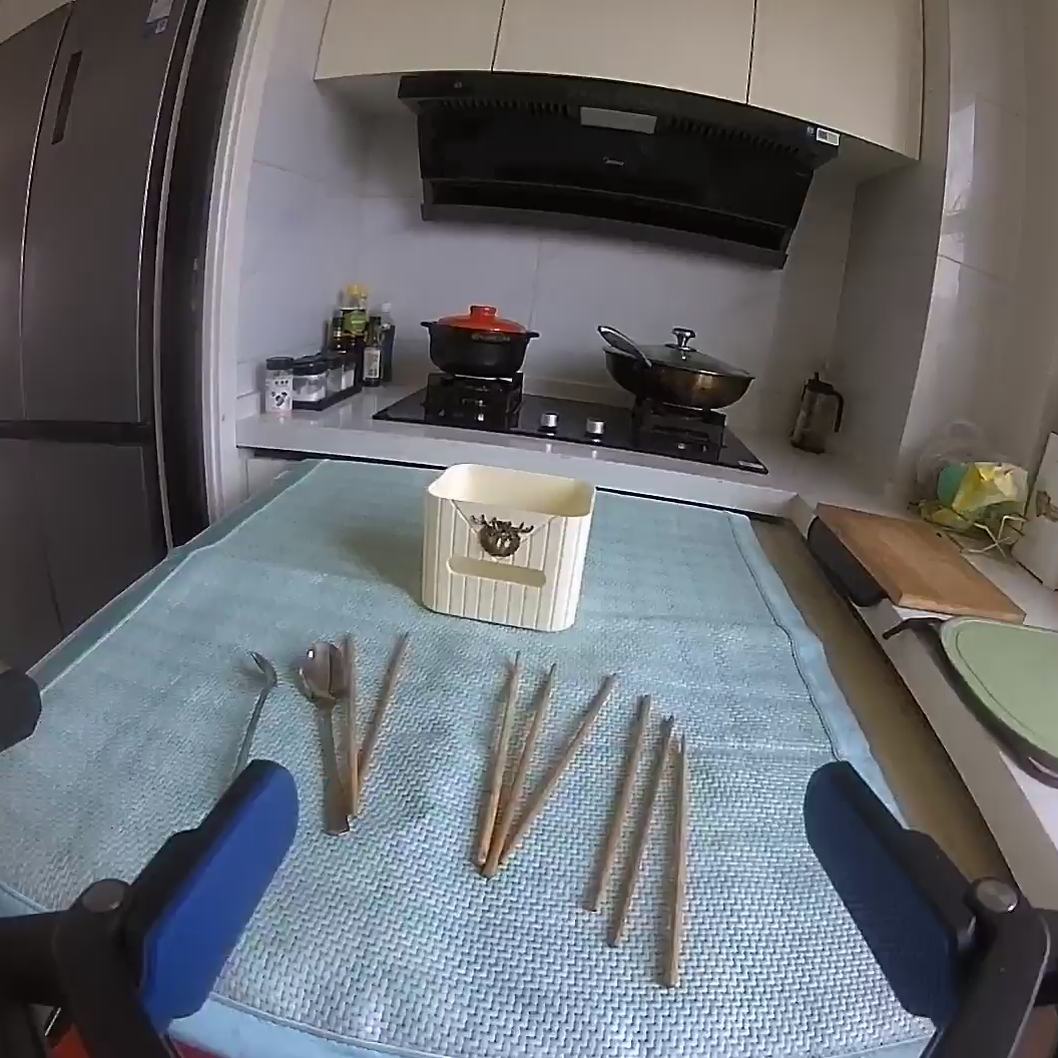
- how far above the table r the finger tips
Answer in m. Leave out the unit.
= 0.234
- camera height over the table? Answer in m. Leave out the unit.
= 0.324
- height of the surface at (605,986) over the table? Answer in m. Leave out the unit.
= 0.000
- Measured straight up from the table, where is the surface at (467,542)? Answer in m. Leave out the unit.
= 0.084
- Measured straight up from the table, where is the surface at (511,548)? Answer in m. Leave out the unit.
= 0.085
